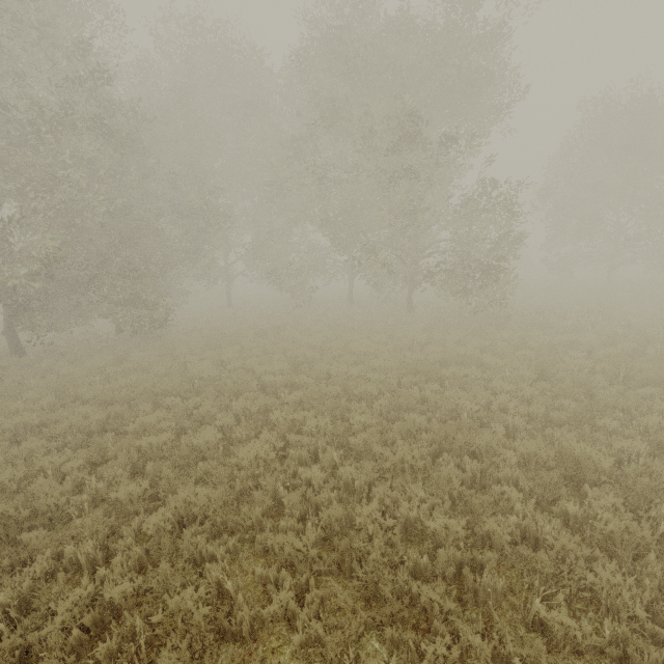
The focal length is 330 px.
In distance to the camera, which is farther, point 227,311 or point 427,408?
point 227,311

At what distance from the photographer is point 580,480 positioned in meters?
5.61

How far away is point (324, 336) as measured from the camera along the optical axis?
52.5 feet

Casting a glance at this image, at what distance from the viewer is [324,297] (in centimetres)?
2853

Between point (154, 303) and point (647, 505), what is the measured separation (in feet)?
60.5

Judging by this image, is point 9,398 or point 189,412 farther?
point 9,398

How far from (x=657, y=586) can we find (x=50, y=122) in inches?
691

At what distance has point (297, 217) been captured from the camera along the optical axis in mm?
19719

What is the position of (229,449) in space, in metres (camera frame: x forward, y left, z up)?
(7.34, 2.26, -2.60)

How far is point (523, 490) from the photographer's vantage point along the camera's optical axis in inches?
206

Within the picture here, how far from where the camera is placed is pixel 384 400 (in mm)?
8156

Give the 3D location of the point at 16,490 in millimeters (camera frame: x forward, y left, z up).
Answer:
(6113, 5817, -2913)

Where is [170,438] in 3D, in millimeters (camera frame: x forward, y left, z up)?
(7426, 3608, -2379)

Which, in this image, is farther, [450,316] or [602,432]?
[450,316]

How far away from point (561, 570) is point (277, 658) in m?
3.36

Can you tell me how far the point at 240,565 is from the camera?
451 centimetres

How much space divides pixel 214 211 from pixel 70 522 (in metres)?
14.5

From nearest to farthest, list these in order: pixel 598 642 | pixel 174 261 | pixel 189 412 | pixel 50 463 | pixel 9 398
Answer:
pixel 598 642 → pixel 50 463 → pixel 189 412 → pixel 9 398 → pixel 174 261

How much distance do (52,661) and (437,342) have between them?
12.1 meters

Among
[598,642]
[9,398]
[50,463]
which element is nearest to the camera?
[598,642]

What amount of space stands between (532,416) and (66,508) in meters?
9.41

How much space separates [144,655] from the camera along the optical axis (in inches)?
133

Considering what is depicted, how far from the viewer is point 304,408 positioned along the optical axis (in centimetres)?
869
